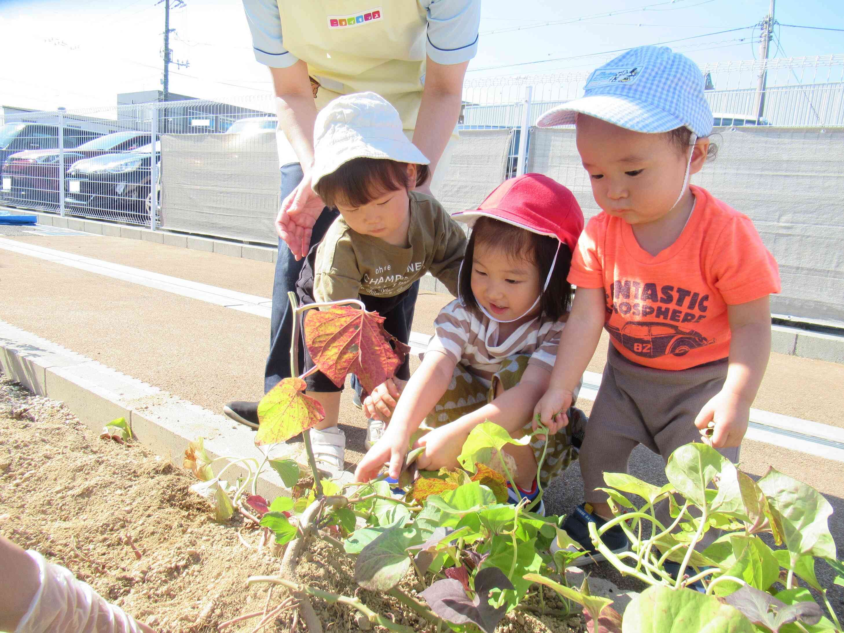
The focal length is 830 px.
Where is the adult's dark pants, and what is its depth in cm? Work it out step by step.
Position in the image: (289, 284)
Edges: (286, 377), (300, 165)
Span in the image = √((300 - 286)² + (377 - 165)²) = 212 px
True span ≈ 38.6 cm
Distance = focal length · true span / span in the image = 830 · 38.6 / 212 = 151.1 cm
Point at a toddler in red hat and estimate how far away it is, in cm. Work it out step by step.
Position in the image: (492, 341)
Edges: (447, 465), (550, 179)
Span in the image = √((550 - 447)² + (465 - 179)²) = 304 px
True span ≈ 45.7 cm
Distance = focal length · true span / span in the image = 830 · 45.7 / 304 = 124.8 cm
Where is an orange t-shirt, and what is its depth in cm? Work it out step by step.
Position in the image: (676, 284)
Edges: (571, 282), (776, 263)
Span in the image = √((776 - 571)² + (282 - 263)²) = 206 px
True span ≈ 28.1 cm
Distance = focal length · true span / span in the image = 830 · 28.1 / 206 = 113.2 cm
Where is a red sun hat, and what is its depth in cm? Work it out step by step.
Position in the image: (532, 207)
Edges: (453, 214), (581, 214)
Span in the image = 581 - 453 = 128 px
True span ≈ 19.4 cm
Distance = focal length · true span / span in the image = 830 · 19.4 / 128 = 125.8 cm
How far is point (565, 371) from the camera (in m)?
1.143
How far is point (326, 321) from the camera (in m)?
0.852
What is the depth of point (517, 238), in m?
1.225
